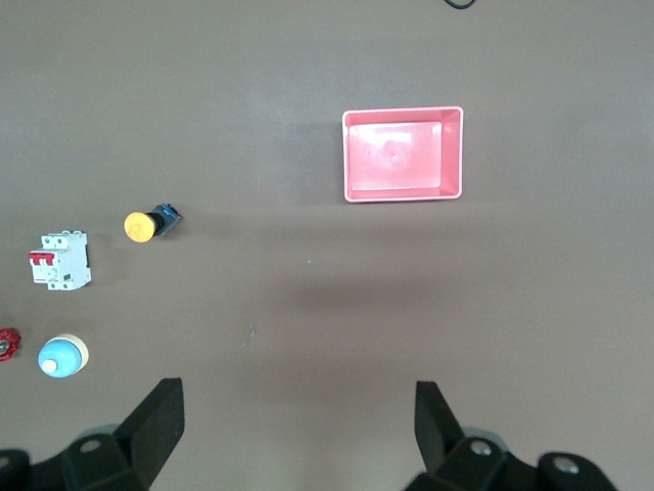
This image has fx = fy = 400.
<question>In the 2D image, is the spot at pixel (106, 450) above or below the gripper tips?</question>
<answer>below</answer>
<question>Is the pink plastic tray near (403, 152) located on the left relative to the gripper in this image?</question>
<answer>no</answer>
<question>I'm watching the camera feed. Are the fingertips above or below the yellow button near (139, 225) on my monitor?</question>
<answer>below</answer>
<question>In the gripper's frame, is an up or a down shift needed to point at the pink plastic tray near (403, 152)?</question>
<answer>up</answer>
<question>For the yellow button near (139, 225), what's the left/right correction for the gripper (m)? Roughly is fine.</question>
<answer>0.22 m to the left</answer>
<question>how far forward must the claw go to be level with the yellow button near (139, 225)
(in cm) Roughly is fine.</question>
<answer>34 cm</answer>
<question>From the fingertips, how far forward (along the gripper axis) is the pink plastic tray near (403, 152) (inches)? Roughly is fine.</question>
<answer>16 in</answer>
